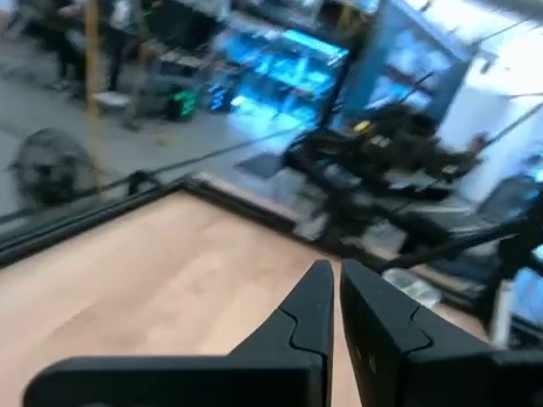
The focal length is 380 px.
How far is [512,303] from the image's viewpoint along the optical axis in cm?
72.6

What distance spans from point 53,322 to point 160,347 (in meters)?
0.11

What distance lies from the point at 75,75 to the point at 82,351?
181.63 inches

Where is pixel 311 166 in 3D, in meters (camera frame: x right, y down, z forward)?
(0.098, -0.090, 0.907)

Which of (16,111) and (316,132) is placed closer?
(316,132)

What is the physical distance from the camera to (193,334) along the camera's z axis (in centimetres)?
46.4

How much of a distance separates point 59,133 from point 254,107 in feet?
13.24

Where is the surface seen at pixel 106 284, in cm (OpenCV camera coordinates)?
(-21.2, 10.5, 49.7)

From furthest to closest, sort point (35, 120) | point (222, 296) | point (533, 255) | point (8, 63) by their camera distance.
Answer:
point (8, 63) → point (35, 120) → point (533, 255) → point (222, 296)

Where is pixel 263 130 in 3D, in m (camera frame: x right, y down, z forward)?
(-0.104, -1.071, 5.549)

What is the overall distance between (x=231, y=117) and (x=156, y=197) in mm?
5062

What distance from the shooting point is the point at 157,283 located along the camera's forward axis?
0.53 meters

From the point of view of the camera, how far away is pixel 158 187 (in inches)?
31.61

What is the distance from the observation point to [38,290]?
1.474ft

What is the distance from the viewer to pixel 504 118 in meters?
3.95

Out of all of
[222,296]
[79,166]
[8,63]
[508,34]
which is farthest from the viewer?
[8,63]

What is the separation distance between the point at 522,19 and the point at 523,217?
4.45 metres

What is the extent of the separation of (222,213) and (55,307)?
0.43 m

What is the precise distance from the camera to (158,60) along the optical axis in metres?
4.65

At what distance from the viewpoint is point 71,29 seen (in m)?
4.09

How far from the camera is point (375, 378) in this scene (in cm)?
7.4

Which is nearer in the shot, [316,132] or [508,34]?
[316,132]

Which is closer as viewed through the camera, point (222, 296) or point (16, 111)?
point (222, 296)
